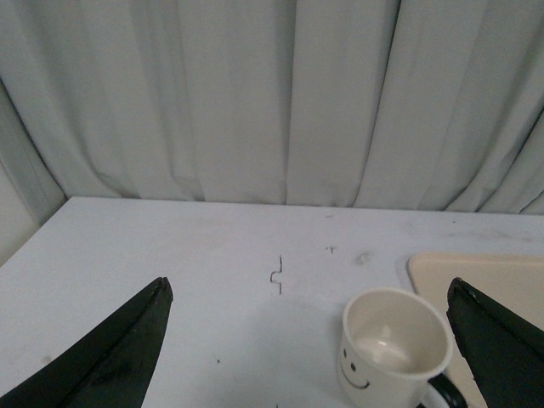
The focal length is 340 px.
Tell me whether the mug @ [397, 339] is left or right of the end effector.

right

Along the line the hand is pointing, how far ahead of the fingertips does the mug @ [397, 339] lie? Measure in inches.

6.8 inches

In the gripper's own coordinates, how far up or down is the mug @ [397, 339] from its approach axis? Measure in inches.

9.5 inches down

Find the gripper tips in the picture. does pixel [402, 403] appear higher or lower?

lower

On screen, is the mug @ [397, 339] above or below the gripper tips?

below

